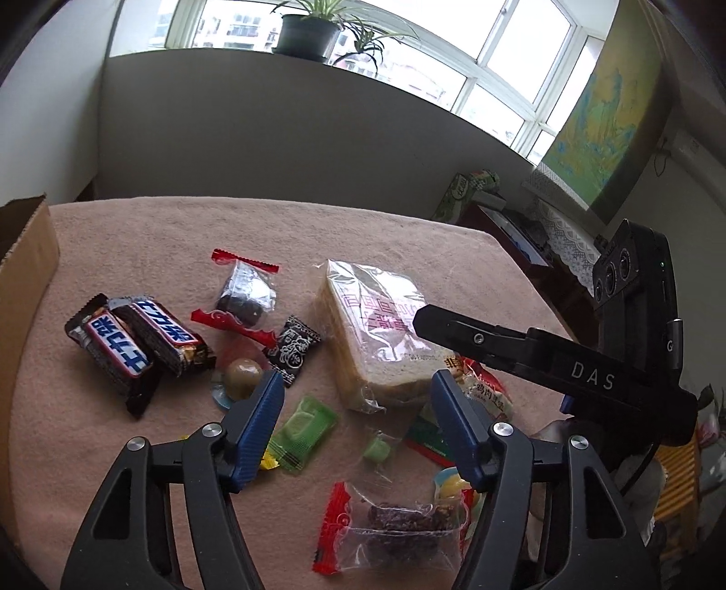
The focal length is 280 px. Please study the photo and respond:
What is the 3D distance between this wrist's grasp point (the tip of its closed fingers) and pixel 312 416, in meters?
0.044

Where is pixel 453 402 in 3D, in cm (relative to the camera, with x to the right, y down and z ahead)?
(3.5, 3.7, 9.3)

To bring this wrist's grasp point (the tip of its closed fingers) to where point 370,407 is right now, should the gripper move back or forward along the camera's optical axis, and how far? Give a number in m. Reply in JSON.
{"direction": "forward", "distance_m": 0.021}

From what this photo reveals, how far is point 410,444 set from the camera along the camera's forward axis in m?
0.161

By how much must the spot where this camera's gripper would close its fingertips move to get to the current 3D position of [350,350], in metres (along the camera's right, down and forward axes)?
(-0.004, -0.007, 0.028)

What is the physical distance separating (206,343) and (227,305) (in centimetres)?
3.4

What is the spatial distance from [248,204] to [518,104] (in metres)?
2.085

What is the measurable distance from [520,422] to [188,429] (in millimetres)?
250

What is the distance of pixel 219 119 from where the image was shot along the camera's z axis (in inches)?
19.60

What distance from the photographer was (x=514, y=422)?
0.645 feet

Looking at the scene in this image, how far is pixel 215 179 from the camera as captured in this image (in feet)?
2.009

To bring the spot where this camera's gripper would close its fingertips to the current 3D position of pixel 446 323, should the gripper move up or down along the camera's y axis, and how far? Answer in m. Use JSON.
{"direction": "up", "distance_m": 0.024}

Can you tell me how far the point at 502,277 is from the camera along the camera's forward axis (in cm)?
37.9

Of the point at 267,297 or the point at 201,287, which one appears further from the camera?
the point at 201,287

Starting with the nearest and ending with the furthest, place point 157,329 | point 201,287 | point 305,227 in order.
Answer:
point 157,329, point 201,287, point 305,227

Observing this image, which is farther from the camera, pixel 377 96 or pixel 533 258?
pixel 533 258

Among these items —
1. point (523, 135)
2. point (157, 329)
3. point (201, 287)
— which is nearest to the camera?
point (157, 329)

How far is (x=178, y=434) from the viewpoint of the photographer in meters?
0.115

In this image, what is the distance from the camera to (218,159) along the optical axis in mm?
576

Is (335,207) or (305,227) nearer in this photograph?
(305,227)

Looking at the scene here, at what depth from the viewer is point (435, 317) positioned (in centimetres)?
14.0

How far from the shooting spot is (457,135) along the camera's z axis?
2.424 feet

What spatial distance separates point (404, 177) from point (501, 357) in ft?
2.703

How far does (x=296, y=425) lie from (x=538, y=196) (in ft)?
4.496

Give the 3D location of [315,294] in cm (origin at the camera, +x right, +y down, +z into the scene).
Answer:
(-3.5, -0.6, 22.7)

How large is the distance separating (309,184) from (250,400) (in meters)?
0.746

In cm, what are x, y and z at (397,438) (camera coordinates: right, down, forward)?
(2.5, 8.6, 16.0)
